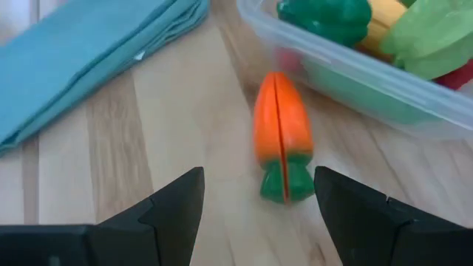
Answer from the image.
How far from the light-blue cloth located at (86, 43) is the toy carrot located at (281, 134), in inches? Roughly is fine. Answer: roughly 8 inches
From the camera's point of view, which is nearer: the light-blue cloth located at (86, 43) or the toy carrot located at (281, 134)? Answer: the toy carrot
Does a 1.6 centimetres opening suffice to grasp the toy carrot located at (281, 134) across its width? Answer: no
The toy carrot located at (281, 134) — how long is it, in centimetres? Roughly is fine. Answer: roughly 9 centimetres
